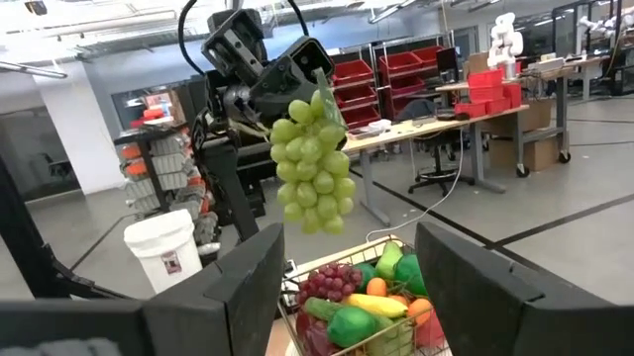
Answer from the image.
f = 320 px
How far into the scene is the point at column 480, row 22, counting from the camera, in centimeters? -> 518.3
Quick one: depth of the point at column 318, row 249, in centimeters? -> 265.1
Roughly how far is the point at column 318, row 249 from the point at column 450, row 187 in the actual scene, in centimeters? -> 157.8
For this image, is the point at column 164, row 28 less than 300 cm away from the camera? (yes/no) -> no
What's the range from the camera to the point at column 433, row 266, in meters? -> 0.091
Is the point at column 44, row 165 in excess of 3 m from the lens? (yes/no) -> yes
